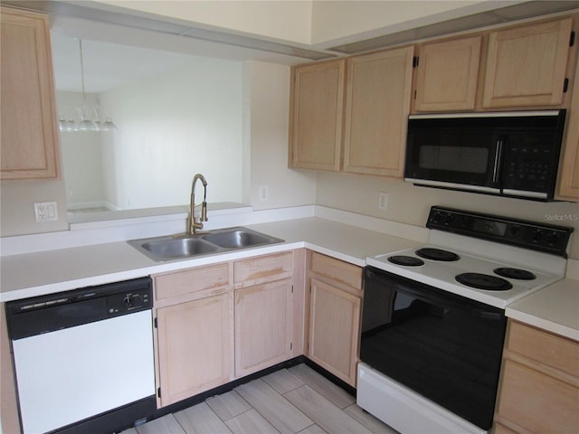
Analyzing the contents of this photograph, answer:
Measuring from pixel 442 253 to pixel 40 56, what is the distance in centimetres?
228

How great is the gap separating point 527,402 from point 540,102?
125cm

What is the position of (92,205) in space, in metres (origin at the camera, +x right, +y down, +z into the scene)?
(-4.68, -0.27, 9.38)

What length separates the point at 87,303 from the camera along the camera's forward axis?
179 cm

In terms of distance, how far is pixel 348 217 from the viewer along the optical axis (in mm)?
3057

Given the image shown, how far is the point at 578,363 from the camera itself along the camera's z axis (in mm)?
1424

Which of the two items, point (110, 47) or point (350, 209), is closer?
point (350, 209)

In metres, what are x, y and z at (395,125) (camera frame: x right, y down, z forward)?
(0.62, -0.54, 2.30)

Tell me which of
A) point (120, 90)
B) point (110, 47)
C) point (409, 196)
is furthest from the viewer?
point (120, 90)

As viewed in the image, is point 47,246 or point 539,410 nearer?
point 539,410

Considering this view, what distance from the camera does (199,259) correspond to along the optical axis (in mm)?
2127

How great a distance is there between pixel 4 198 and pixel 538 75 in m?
2.62

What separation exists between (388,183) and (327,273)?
0.80 metres

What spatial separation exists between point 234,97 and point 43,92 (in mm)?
2259

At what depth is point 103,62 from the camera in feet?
16.0

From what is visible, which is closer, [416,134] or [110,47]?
[416,134]

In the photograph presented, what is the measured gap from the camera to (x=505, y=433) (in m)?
1.66

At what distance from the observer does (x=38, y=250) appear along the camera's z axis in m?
2.14

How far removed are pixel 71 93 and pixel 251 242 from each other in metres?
8.13

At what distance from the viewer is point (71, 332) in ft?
5.81

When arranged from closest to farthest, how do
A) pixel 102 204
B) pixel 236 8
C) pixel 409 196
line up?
1. pixel 236 8
2. pixel 409 196
3. pixel 102 204

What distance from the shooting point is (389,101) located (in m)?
2.32

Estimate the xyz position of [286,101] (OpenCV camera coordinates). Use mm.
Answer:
(-25, -899, 3068)
